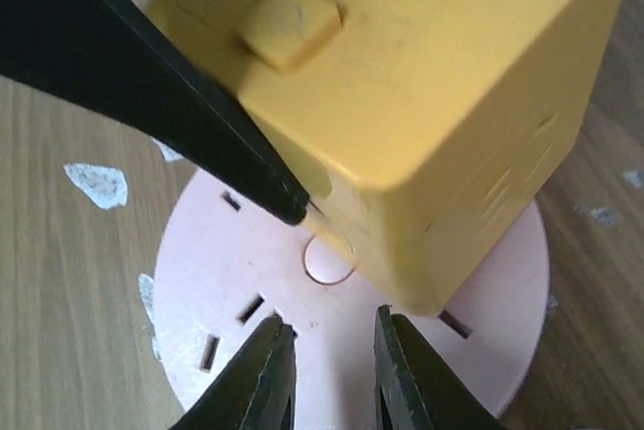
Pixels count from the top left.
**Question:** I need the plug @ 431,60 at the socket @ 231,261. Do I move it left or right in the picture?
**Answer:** left

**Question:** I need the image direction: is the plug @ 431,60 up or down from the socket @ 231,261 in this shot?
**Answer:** up

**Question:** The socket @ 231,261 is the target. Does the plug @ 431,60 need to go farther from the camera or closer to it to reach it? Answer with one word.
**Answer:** farther

